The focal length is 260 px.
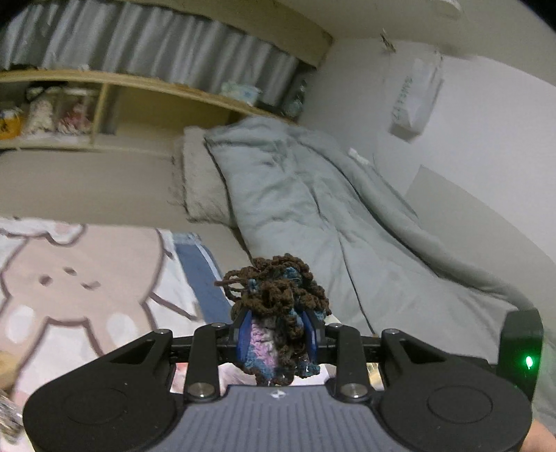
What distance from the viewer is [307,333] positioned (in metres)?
0.123

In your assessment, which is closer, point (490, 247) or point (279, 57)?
point (490, 247)

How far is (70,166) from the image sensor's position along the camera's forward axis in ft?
1.968

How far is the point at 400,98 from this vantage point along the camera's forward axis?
30.09 inches

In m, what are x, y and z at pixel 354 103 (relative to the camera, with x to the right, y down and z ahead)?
(0.369, -0.729, 1.060)

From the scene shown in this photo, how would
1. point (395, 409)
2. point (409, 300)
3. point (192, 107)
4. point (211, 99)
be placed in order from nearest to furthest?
point (395, 409), point (409, 300), point (211, 99), point (192, 107)

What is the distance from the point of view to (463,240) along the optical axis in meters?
0.702

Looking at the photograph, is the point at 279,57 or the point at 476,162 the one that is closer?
the point at 476,162

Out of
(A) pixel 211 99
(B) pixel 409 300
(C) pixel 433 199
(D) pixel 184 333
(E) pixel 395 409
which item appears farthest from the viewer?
(A) pixel 211 99

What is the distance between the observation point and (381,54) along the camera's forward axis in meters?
0.910

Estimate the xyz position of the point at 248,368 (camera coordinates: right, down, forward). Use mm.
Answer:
(-15, 59, 126)

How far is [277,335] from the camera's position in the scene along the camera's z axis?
0.435ft

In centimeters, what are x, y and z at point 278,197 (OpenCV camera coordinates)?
(0.0, -14.4, 65.0)

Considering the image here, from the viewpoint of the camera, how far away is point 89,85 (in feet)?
2.023

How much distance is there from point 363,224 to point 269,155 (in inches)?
13.19

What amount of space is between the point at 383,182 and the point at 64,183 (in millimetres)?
1033

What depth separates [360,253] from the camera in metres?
0.531

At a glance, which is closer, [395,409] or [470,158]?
[395,409]

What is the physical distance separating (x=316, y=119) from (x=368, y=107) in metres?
0.327

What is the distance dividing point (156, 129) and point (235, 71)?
495mm

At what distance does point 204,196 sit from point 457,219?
81.1 centimetres

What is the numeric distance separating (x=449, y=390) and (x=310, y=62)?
1616 millimetres

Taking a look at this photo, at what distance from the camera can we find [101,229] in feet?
1.435
